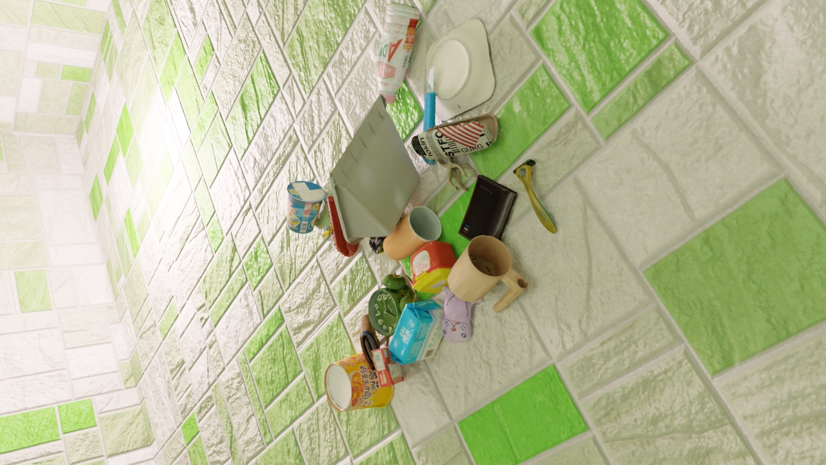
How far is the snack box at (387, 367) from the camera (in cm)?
123.2
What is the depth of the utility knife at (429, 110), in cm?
115.5
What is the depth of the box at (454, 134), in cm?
109.8
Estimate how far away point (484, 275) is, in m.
1.008
